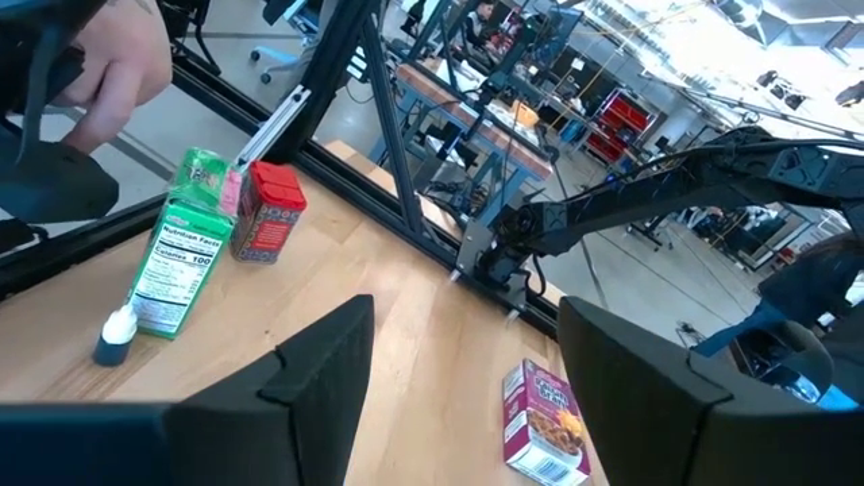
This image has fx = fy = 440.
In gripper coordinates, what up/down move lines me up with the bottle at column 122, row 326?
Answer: 9.4 cm down
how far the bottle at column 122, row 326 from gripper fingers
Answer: approx 27.1 cm
